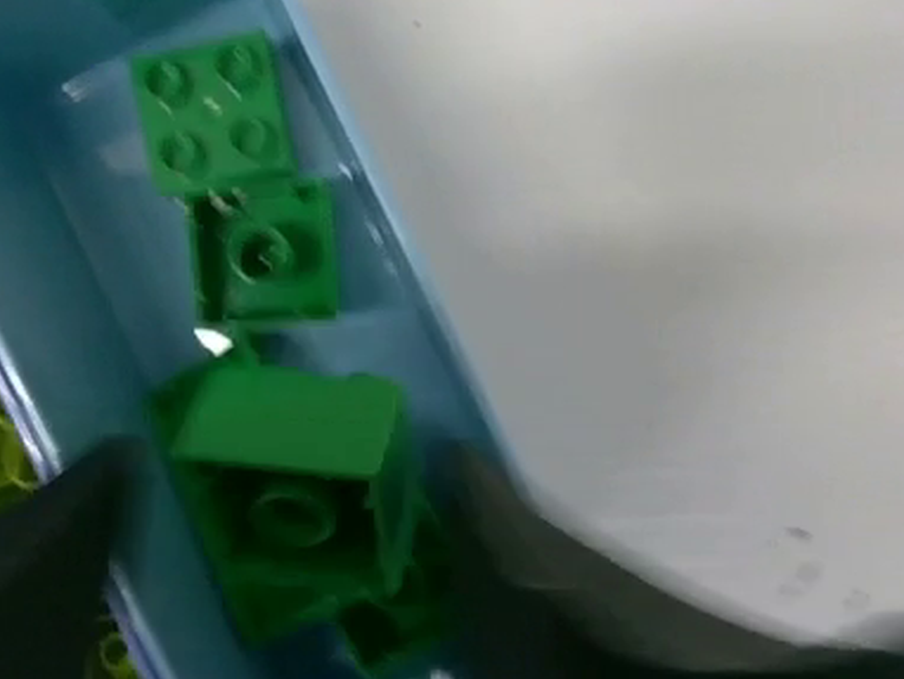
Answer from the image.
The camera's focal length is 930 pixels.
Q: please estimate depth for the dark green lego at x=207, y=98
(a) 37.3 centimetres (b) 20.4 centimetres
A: (b) 20.4 centimetres
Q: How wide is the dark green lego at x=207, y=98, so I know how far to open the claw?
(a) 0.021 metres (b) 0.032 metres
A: (b) 0.032 metres
